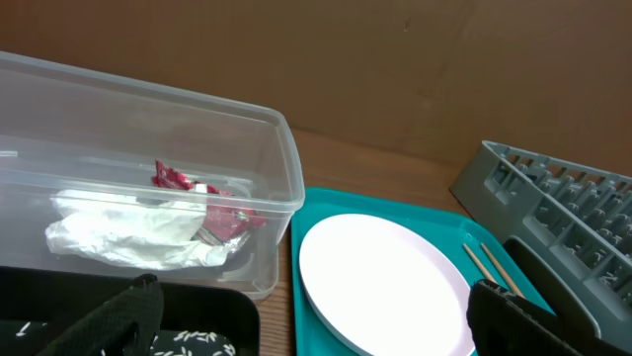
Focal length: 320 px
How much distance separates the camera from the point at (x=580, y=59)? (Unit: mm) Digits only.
600
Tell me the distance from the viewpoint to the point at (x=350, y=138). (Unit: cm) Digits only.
64
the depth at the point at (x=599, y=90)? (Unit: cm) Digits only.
64
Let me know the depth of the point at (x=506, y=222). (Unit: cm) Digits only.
47
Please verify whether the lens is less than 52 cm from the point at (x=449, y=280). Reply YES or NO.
YES
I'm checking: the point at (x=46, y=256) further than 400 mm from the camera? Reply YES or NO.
NO
